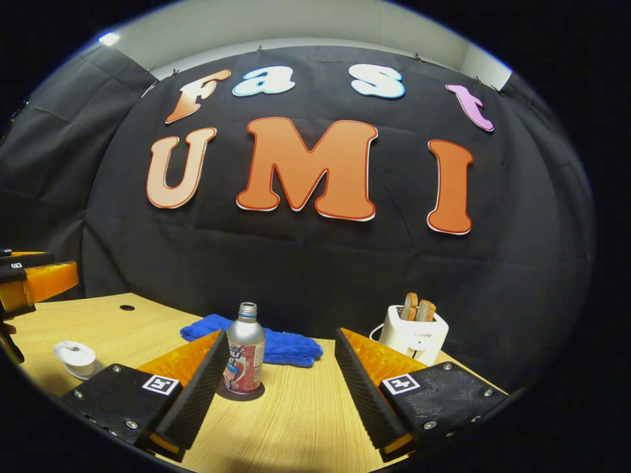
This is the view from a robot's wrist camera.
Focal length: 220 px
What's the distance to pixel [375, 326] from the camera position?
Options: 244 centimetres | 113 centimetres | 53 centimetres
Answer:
53 centimetres
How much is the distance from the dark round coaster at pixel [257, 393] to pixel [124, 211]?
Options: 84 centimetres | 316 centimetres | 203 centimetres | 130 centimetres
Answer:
84 centimetres
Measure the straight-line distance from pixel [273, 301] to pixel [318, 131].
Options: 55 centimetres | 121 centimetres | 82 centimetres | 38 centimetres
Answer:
55 centimetres
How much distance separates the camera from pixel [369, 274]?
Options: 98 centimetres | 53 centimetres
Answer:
53 centimetres
